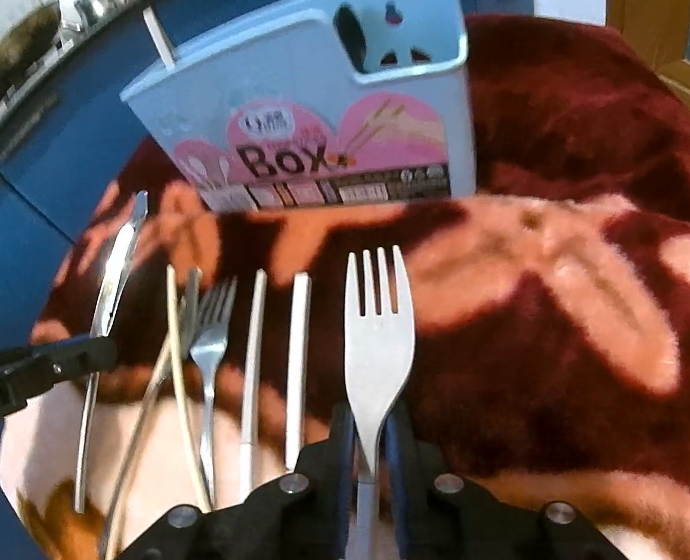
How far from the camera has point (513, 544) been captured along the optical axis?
55 millimetres

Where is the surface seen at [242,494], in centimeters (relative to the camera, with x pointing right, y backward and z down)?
(-4.4, -12.8, 8.6)

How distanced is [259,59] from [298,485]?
0.16 meters

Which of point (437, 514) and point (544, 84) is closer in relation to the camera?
point (437, 514)

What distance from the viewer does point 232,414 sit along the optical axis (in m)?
0.15

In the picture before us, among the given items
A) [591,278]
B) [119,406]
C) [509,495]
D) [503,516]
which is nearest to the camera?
[503,516]

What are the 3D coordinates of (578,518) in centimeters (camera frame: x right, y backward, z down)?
(5.1, -5.4, 5.0)

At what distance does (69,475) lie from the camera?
6.59 inches

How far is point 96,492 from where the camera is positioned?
154mm

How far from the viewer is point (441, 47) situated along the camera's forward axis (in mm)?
165

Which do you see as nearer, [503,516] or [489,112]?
[503,516]

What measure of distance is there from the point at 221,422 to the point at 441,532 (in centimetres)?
12.2

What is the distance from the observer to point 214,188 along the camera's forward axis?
226 mm

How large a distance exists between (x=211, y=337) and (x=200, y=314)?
0.02 meters

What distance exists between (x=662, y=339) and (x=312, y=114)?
0.604ft

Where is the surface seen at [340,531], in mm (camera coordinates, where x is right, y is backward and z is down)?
(-2, -64, 53)

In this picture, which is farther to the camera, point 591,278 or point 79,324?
point 79,324

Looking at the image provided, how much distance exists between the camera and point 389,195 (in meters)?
0.20

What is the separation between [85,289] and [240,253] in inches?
6.88

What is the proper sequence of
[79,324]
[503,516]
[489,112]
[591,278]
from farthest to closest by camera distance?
[79,324] → [489,112] → [591,278] → [503,516]

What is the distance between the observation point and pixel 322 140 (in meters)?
0.17

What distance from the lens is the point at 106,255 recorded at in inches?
10.79

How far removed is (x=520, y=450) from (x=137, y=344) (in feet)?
0.71
